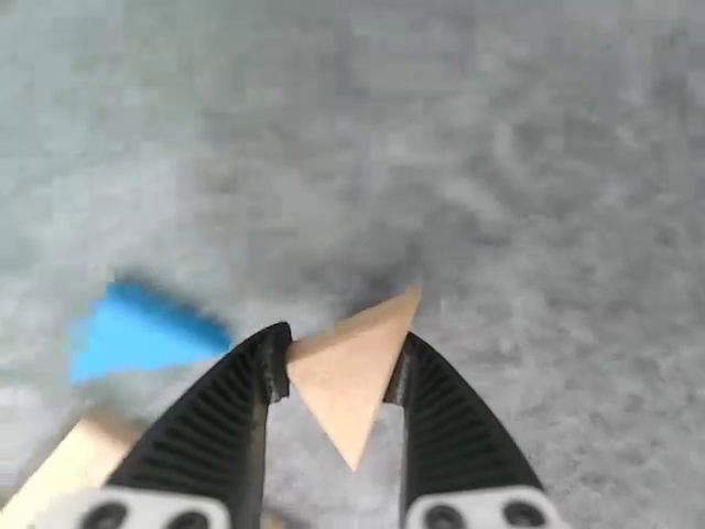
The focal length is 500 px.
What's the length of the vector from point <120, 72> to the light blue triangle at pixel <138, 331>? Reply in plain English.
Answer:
About 2.6in, straight-line.
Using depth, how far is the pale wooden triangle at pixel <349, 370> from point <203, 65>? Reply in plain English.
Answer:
That's roughly 3.0in.
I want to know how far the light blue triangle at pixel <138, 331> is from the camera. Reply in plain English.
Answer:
Close to 5.3in.
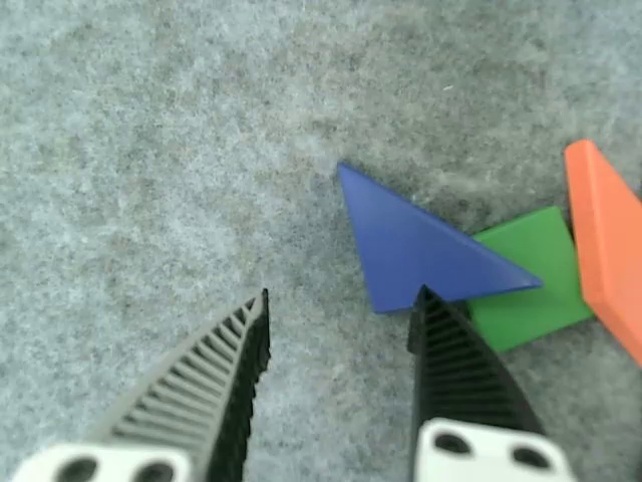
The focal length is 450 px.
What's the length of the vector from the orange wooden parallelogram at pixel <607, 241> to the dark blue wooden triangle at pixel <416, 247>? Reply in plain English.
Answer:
About 2.1in, straight-line.
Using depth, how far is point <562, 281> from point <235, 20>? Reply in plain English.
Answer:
That's roughly 5.2in.
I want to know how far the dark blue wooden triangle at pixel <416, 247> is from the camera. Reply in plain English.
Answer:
Close to 5.2in.
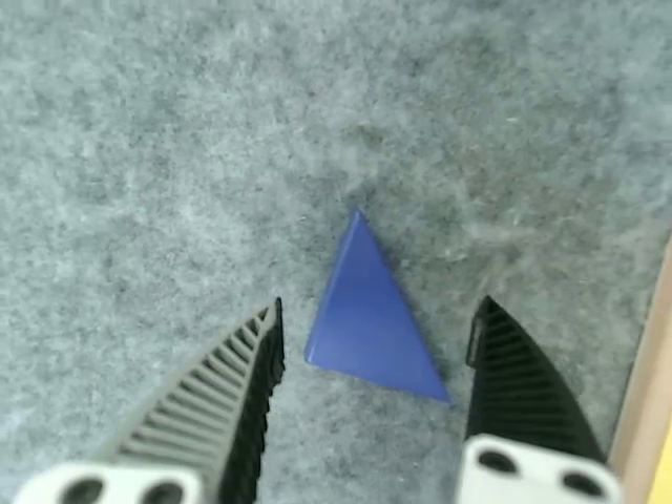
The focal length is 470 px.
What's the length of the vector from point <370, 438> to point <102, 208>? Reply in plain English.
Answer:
About 4.4in, straight-line.
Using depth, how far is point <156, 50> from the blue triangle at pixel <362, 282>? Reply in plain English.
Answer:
That's roughly 3.4in.
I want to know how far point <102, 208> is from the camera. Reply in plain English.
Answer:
Close to 5.5in.
